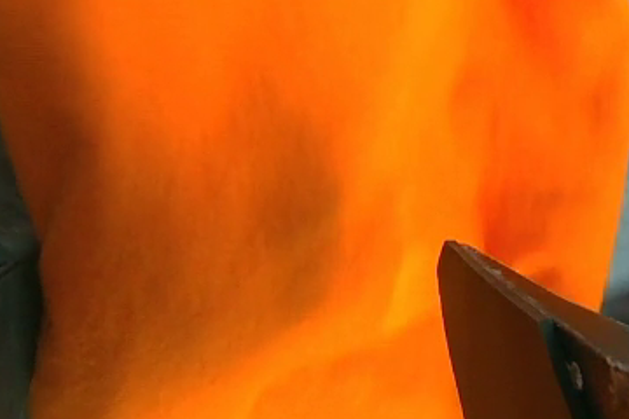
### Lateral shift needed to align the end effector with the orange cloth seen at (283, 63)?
Right: 1.0 centimetres.

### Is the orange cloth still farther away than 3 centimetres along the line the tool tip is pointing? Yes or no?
Yes.

